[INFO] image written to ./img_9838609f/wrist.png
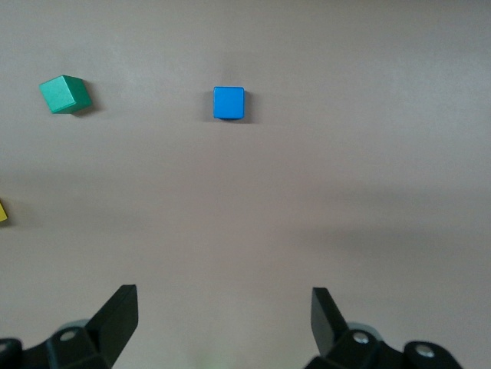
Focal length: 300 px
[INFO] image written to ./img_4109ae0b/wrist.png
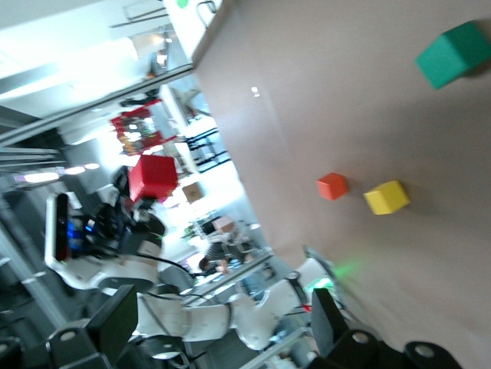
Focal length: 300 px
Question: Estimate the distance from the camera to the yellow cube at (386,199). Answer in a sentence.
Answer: It's about 58 centimeters away.

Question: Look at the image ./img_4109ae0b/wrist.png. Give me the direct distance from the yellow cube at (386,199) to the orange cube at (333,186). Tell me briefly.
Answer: About 18 centimeters, straight-line.

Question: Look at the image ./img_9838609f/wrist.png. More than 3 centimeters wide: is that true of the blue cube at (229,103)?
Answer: Yes.

